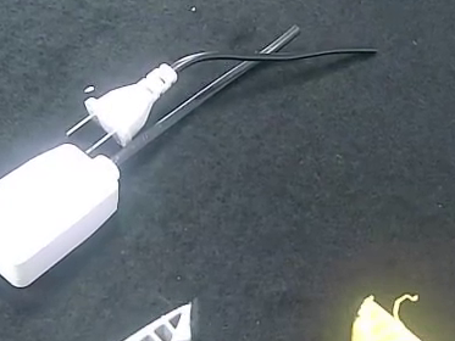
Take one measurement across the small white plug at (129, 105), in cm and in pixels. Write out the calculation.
Real size ≈ 1.9 cm
Endpoints: (121, 87), (140, 128)
Size in pixels = √((140 − 121)² + (128 − 87)²) = 45 px
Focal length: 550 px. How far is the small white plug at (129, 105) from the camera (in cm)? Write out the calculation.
Depth = focal length × real size / size in pixels = 550 × 1.9 / 45 = 23.2 cm
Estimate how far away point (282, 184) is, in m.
0.248
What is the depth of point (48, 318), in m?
0.192
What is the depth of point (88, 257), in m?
0.207
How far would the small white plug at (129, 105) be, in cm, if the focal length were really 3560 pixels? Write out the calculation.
Depth = focal length × real size / size in pixels = 3560 × 1.9 / 45 = 150.3 cm
